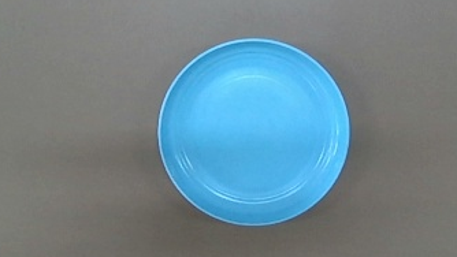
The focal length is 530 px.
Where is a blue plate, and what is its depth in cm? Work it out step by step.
Pixel: (255, 127)
Endpoints: (159, 131), (348, 131)
Apparent size = 348 - 159 = 189 px
True size ≈ 19.5 cm
Depth = focal length × true size / apparent size = 530 × 19.5 / 189 = 54.7 cm
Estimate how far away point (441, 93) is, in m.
0.564
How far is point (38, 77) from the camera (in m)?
0.570
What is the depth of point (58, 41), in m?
0.565
